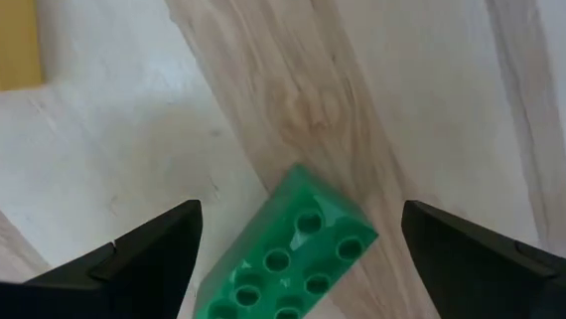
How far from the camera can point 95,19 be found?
0.094 metres

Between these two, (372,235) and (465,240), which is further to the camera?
(372,235)

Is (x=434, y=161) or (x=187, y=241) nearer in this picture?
(x=187, y=241)

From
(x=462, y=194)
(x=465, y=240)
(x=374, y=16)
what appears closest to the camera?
(x=465, y=240)

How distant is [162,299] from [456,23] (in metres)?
0.118

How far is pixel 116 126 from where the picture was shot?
0.342 feet

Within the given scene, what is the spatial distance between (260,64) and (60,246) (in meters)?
0.099

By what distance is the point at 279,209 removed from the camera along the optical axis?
0.329ft

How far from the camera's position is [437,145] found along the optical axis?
0.116 meters

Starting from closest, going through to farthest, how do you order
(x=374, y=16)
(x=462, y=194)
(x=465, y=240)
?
1. (x=465, y=240)
2. (x=374, y=16)
3. (x=462, y=194)

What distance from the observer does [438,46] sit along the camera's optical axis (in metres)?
0.105

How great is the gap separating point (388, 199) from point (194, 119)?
76mm

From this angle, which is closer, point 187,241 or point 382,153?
point 187,241

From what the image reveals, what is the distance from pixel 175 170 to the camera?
0.111 meters

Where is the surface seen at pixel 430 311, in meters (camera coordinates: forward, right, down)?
(0.141, 0.065, 0.067)

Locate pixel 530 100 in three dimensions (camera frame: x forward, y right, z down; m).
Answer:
(0.114, 0.087, -0.021)

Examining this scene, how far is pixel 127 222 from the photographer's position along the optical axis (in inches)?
4.54

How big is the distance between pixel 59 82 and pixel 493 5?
139mm

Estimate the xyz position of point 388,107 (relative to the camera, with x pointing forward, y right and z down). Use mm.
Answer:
(110, 36, -18)

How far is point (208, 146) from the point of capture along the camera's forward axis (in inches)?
4.29

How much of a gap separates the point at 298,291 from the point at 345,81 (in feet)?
0.231

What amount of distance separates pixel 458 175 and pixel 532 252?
0.055 metres

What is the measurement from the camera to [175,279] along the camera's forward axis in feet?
0.276
